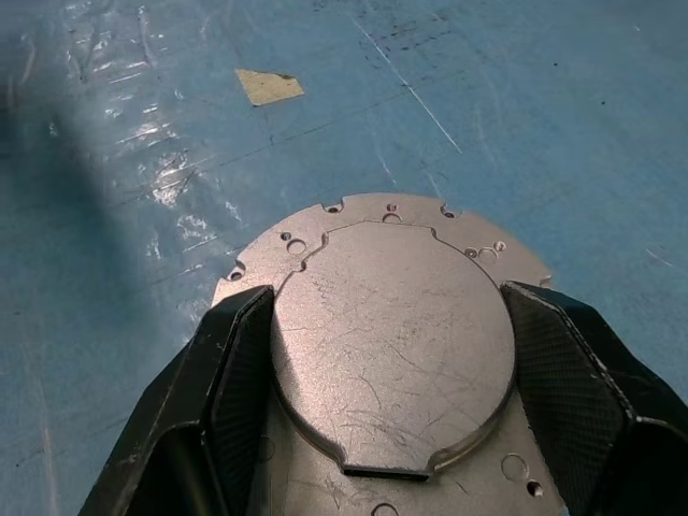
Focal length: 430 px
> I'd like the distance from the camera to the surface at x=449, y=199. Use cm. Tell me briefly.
About 16.3 centimetres from the camera.
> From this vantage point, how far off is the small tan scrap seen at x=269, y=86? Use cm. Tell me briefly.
19.7 centimetres from the camera.
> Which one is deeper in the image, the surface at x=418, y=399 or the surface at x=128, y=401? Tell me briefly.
Probably the surface at x=128, y=401.
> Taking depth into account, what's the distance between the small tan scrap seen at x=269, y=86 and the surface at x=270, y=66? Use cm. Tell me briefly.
About 1.5 centimetres, straight-line.
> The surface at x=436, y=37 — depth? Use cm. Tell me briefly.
It's roughly 21.0 centimetres from the lens.
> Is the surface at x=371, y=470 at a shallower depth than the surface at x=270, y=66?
Yes.
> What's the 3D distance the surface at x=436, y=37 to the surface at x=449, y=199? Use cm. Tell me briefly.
approx 10.0 centimetres
